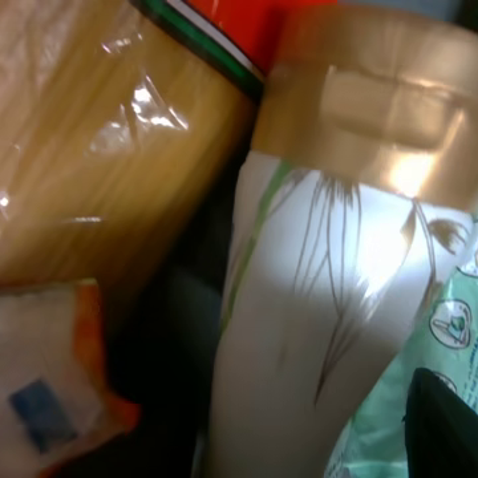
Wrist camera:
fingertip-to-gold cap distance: 66 millimetres
